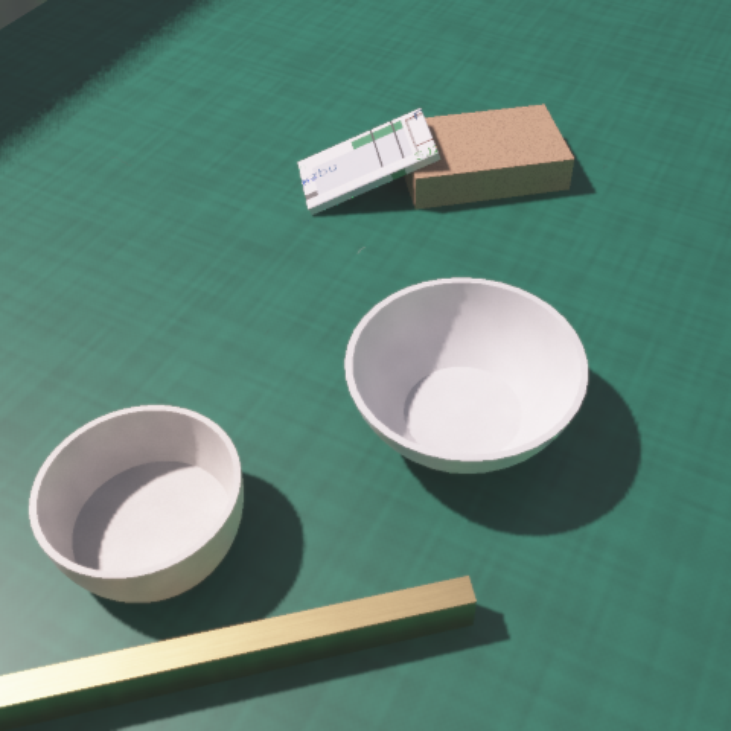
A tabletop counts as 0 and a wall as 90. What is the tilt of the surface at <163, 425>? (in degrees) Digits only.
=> 85
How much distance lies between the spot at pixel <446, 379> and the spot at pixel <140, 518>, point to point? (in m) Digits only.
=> 0.14
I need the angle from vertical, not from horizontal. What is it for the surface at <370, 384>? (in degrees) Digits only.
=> 30
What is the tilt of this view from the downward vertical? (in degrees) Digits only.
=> 41
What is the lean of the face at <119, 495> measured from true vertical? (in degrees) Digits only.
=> 90
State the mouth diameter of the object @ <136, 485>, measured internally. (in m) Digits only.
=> 0.07
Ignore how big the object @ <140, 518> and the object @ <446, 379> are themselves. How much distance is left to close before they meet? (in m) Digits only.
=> 0.05
